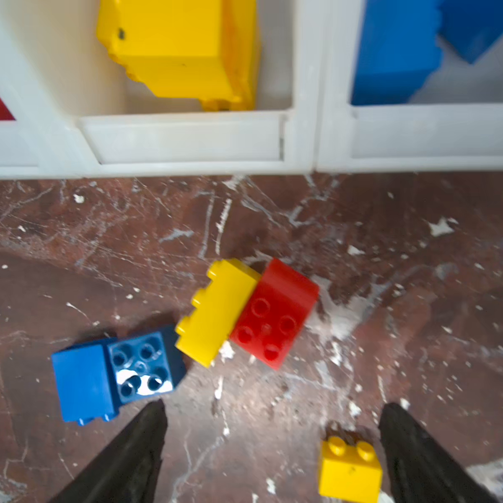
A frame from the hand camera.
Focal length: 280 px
> If a scanner read this picture from top to bottom, which of the yellow brick near (185, 46) or the small yellow lego near (219, 301) would get scanned first?
1: the yellow brick
2: the small yellow lego
1
> When passing the yellow brick near (185, 46) over to the red lego near (280, 304), does the object travel rightward in the photo?
1: yes
2: no
1
> If a cloth were dragged sideways across the view toward the left, which would be the final one it met, the red lego near (280, 304) or the yellow brick near (185, 46)?
1: the yellow brick
2: the red lego
1
> For the yellow brick near (185, 46) and the red lego near (280, 304) to be equally far from the camera by moving only the red lego near (280, 304), should the red lego near (280, 304) go toward the camera or away from the camera?
1: toward the camera
2: away from the camera
1
